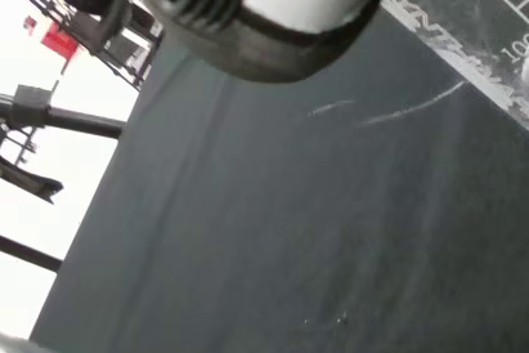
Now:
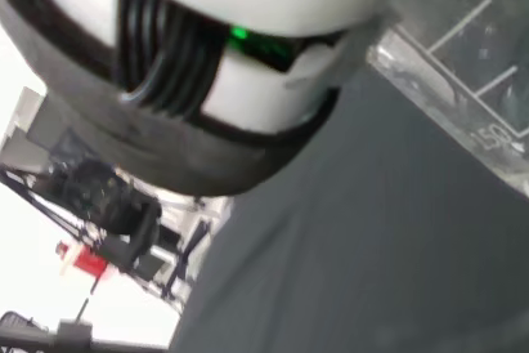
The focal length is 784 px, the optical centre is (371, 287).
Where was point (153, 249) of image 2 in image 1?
[125, 31]
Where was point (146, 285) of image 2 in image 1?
[117, 70]
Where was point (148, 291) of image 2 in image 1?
[120, 76]
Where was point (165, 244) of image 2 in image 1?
[138, 27]
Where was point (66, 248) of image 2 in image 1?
[34, 23]
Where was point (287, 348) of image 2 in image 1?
[234, 123]
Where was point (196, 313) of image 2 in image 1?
[154, 90]
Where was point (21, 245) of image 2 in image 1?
out of view
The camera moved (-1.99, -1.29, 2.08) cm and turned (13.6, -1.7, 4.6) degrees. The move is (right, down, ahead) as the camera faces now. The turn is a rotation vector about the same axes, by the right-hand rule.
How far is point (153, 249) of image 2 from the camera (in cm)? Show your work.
In image 1: (125, 31)
Lens distortion: small
Without the rotation = (125, 31) rotated by (-13.6, 1.7, -4.6) degrees = (149, 245)
Disparity in x = 149 - 153 = -4 px, too small to triangulate
Estimated depth ≈ 479.8 cm
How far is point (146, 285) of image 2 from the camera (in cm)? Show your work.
In image 1: (117, 70)
Lens distortion: small
Without the rotation = (117, 70) rotated by (-13.6, 1.7, -4.6) degrees = (142, 281)
Disparity in x = 142 - 146 = -4 px, too small to triangulate
Estimated depth ≈ 493.4 cm
